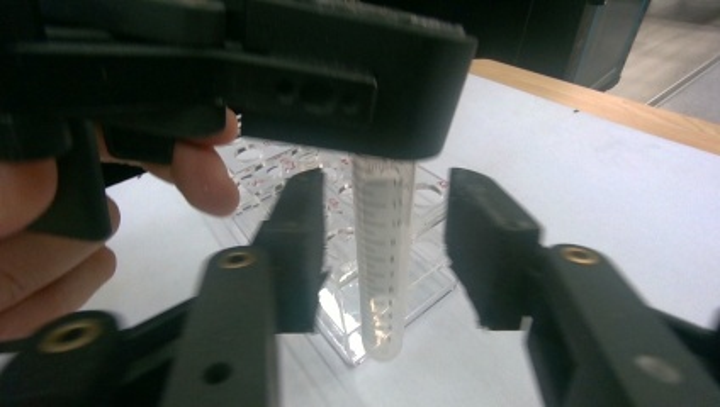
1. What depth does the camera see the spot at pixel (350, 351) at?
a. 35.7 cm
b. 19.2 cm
b. 19.2 cm
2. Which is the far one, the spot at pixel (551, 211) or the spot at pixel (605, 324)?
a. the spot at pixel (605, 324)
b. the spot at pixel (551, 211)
b. the spot at pixel (551, 211)
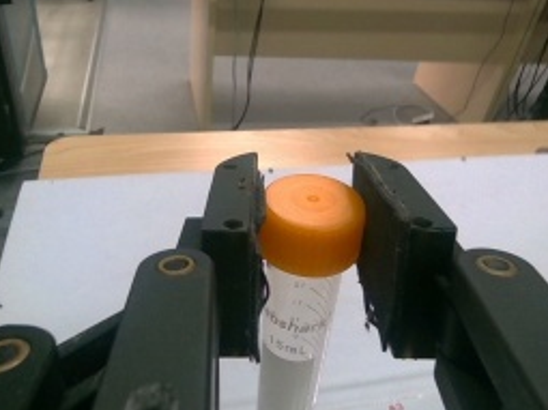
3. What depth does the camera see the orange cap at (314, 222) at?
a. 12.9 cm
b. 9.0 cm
b. 9.0 cm
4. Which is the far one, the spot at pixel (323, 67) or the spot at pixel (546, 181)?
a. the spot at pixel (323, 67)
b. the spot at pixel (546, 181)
a. the spot at pixel (323, 67)
